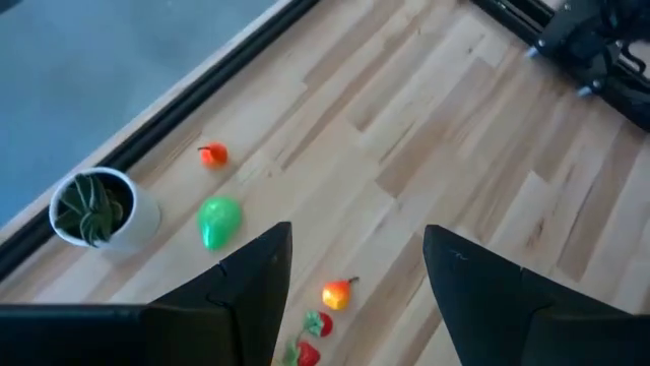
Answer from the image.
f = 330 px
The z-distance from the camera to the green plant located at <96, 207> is 0.30 m.
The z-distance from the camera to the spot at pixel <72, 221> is 0.29 m.
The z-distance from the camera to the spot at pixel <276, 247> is 0.09 m.
